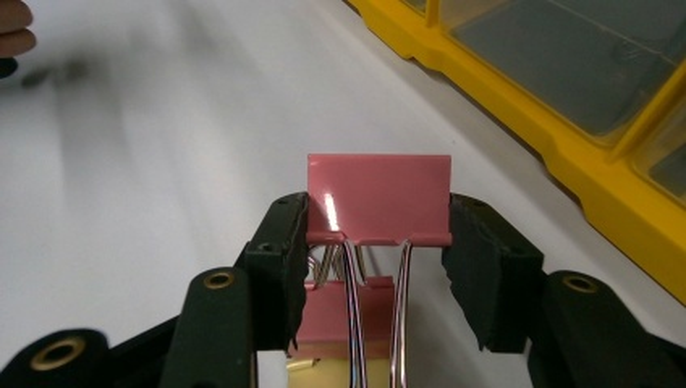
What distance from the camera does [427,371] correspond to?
0.133 meters

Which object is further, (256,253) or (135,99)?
(135,99)

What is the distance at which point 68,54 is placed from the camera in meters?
0.306

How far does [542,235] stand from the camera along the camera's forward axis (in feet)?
0.504

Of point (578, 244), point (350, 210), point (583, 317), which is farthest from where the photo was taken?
point (578, 244)

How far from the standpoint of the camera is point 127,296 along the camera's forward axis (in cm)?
17.1

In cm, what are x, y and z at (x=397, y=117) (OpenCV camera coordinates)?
(3.2, -4.5, 20.4)

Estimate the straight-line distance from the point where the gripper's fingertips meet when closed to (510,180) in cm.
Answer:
9.4

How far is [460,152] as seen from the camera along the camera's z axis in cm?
18.4

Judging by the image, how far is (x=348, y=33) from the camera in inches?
10.09

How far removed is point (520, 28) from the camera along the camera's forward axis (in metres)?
0.150

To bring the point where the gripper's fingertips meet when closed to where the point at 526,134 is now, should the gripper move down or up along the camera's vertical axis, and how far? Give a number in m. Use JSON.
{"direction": "up", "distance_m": 0.035}

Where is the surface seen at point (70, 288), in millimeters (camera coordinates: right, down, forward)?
(-139, 49, 179)

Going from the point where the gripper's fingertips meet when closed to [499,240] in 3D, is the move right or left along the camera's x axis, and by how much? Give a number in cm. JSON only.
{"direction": "right", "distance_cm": 2.4}

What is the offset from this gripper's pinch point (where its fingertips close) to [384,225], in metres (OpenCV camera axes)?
(0.002, 0.001, -0.024)

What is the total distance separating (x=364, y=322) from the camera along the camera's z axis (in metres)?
0.105

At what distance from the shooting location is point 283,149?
8.10 inches

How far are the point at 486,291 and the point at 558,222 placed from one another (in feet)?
0.345

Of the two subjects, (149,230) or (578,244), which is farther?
(149,230)

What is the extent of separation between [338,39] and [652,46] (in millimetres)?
187

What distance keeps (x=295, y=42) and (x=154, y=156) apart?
0.128 metres

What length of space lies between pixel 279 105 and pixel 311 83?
0.027m

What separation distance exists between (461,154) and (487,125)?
2.5 cm

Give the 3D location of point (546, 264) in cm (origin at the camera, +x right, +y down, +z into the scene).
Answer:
(8.5, 3.0, 14.7)

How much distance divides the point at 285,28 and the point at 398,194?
23.3cm

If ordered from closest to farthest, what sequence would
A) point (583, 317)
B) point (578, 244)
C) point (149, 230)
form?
point (583, 317) → point (578, 244) → point (149, 230)

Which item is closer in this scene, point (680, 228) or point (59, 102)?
point (680, 228)
